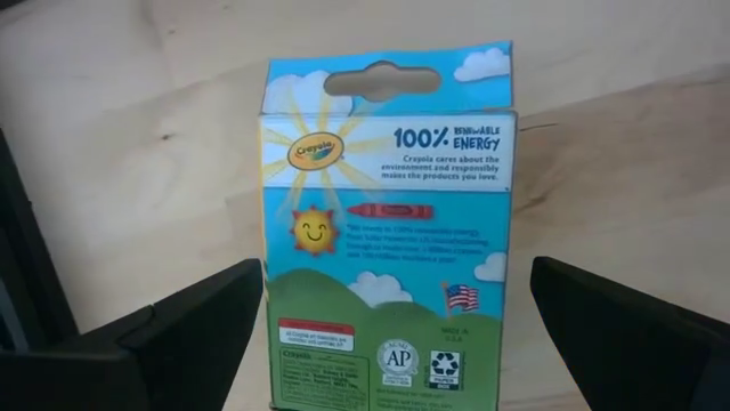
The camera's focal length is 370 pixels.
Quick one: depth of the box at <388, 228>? about 95 mm
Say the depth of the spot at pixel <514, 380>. about 141 mm
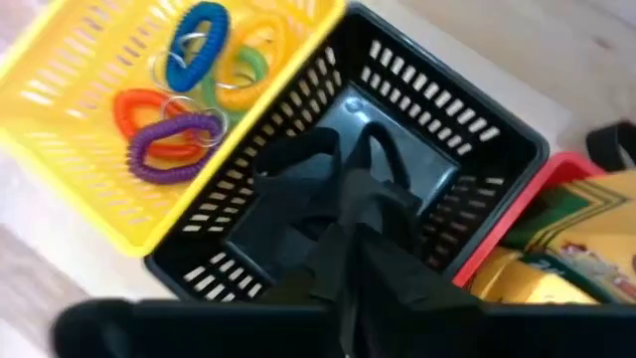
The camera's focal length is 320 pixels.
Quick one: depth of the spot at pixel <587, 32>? about 194 mm
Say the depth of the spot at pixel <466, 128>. about 163 mm
